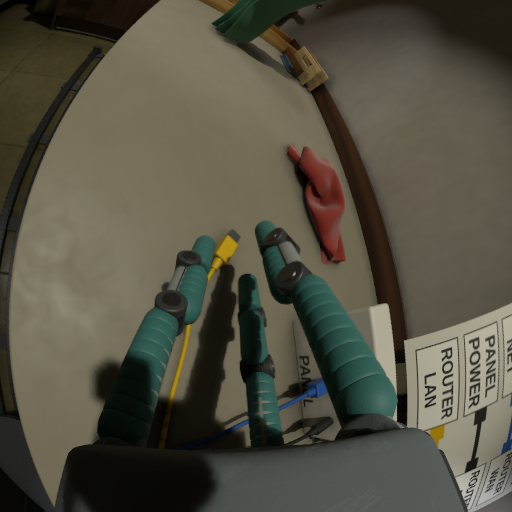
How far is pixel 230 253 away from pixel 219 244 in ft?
0.045

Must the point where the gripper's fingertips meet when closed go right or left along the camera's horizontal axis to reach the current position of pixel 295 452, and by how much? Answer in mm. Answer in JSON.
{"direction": "right", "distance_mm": 16}

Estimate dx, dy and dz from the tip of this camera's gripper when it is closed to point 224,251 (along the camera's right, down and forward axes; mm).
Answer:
(-17, -8, 44)

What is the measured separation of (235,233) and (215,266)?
0.044 metres

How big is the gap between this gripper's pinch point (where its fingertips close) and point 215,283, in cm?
5.4

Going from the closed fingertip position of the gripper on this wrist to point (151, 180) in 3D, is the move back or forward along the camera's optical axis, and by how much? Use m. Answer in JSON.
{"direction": "forward", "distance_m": 0.025}

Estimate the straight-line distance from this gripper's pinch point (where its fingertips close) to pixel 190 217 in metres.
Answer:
0.078

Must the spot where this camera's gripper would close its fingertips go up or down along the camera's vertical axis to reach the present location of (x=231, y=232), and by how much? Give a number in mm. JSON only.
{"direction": "up", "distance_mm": 26}

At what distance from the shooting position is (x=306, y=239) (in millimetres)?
333

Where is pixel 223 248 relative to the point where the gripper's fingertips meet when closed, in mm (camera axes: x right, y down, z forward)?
(-18, -10, 44)

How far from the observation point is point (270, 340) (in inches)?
9.17

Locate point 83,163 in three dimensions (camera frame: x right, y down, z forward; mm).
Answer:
(-146, -78, 149)

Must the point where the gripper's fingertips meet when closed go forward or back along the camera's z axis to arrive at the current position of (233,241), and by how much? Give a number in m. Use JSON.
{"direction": "forward", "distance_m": 0.055}

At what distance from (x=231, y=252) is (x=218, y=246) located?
0.044ft

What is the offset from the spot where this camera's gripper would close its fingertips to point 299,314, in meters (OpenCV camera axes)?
(0.027, 0.017, -0.089)

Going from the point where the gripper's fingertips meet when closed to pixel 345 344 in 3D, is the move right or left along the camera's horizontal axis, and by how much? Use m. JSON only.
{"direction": "right", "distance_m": 0.035}

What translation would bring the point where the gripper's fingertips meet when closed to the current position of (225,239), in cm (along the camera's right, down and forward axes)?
(-1.7, -1.9, 4.9)

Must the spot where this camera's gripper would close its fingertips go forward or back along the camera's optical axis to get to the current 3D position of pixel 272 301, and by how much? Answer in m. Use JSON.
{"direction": "forward", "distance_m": 0.085}

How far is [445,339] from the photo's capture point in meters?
0.225

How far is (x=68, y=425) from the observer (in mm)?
90
